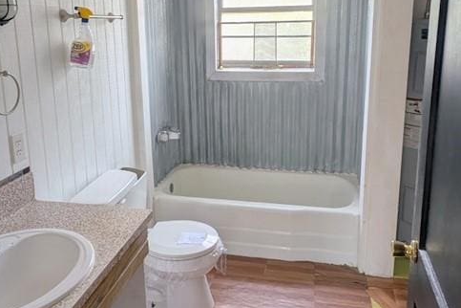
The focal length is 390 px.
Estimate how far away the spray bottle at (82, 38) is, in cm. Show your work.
Edges: (85, 7), (80, 67)
True size ≈ 28.6 cm
Size in pixels = √((85 - 80)² + (67 - 7)²) = 60 px
Distance = focal length × true size / size in pixels = 390 × 28.6 / 60 = 185.9 cm
